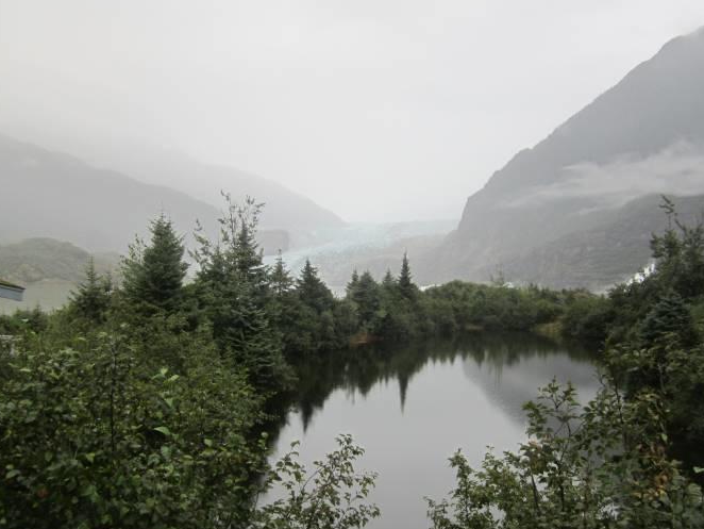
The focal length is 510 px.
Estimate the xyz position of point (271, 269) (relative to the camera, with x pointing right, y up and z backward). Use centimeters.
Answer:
(-494, -36, -3115)

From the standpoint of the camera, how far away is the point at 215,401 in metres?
7.80

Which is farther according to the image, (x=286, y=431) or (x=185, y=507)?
(x=286, y=431)

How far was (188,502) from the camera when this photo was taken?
11.4 feet

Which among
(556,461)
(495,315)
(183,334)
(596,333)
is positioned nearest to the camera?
(556,461)

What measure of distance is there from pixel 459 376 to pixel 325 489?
3156cm

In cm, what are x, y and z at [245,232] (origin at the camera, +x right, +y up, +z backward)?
(-623, 182, -2954)

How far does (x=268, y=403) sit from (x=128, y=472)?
21.8 metres

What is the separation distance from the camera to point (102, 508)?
2800 mm

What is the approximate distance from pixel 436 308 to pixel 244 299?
141 feet

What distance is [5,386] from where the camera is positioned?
4.30 m

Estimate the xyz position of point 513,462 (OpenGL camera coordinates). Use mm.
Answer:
(1957, -2417, -6251)

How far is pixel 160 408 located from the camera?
3.73m

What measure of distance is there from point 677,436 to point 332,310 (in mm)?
29326

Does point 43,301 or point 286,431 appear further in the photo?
point 43,301

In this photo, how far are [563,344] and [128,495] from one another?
55857 millimetres

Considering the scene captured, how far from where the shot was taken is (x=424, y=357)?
45.0 m

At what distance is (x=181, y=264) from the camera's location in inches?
874

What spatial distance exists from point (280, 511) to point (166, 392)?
233 cm

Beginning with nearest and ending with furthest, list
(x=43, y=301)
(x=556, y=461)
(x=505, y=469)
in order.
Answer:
1. (x=556, y=461)
2. (x=505, y=469)
3. (x=43, y=301)

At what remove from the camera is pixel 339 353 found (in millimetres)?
42784

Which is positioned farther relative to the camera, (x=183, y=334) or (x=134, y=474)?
(x=183, y=334)

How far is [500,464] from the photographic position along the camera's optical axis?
23.1ft
